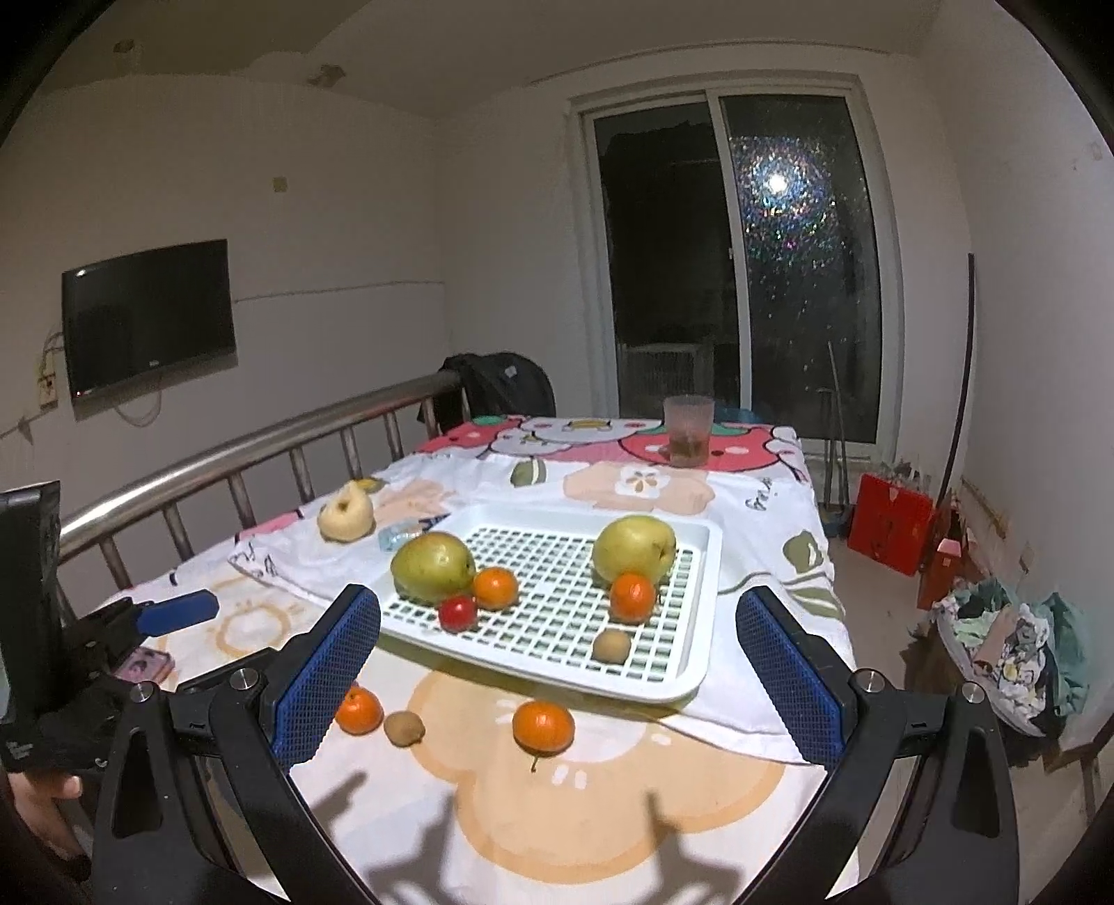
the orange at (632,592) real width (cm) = 3.8
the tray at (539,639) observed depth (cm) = 32.6
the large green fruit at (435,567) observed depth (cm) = 35.9
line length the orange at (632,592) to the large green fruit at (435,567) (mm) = 170
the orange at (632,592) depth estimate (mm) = 325
